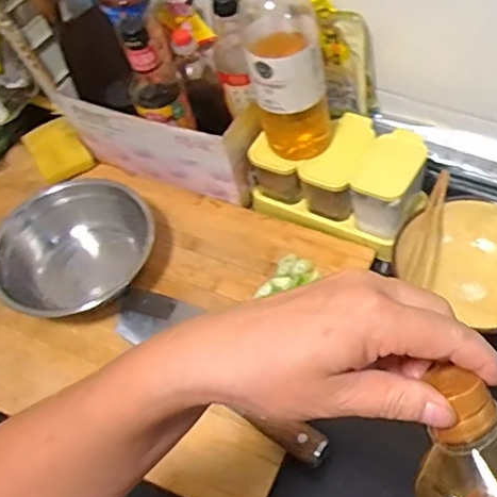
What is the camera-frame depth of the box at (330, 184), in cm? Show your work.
Edges: (253, 142), (422, 207)
Physical size across the line of sight ≈ 23.2 cm
Apparent size = √((422 − 253)² + (207 − 142)²) = 181 px
Focal length ≈ 610 px
Depth = focal length × physical size / apparent size = 610 × 23.2 / 181 = 78.2 cm
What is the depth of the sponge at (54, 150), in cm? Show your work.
Edges: (43, 123), (75, 177)
Physical size across the line of sight ≈ 8.7 cm
Apparent size = √((75 − 43)² + (177 − 123)²) = 63 px
Depth = focal length × physical size / apparent size = 610 × 8.7 / 63 = 84.2 cm
